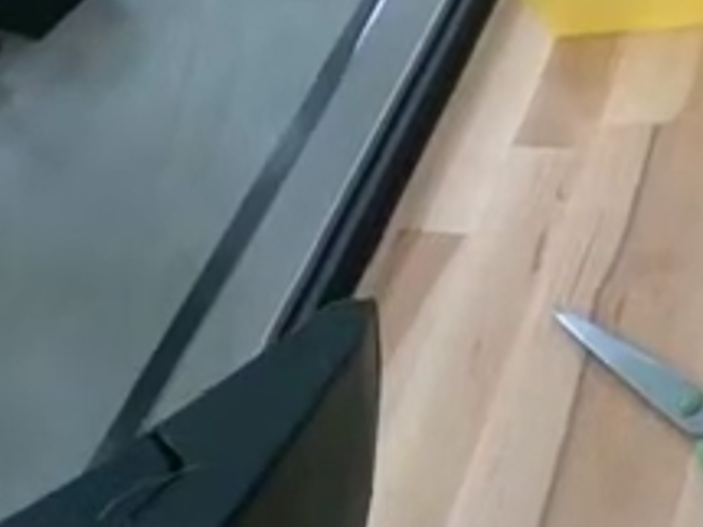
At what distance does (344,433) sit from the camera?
0.300ft

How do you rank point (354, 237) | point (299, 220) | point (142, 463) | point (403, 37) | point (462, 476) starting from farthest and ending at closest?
point (403, 37) → point (299, 220) → point (354, 237) → point (462, 476) → point (142, 463)

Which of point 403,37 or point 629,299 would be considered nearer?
point 629,299

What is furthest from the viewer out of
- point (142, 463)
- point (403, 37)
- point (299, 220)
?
point (403, 37)

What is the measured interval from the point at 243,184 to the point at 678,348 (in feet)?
5.966

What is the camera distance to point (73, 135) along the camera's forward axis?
8.809ft

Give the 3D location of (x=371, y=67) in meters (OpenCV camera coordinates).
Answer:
(0.045, -0.416, 2.225)

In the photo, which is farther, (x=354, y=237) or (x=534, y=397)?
(x=354, y=237)

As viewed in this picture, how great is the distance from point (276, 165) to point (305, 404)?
2.102 metres

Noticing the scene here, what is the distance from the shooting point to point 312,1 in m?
2.522

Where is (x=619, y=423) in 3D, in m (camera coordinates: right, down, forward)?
(0.102, 0.061, 0.401)

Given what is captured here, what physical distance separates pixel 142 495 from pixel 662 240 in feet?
1.317

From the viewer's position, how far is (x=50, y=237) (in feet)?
7.965

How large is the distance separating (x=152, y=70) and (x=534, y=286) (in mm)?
2362

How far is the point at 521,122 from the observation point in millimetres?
535

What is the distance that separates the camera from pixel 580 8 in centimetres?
53.2

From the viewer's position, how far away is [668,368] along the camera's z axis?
1.306 feet

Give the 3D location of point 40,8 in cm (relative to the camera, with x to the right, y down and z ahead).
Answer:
(-89.4, -74.6, 314.4)

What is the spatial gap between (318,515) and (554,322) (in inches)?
14.62

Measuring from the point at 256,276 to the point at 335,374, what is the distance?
189.5 centimetres

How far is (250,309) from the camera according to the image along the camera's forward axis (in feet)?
6.339

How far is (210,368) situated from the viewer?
1881mm

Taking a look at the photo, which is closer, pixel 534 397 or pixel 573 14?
pixel 534 397
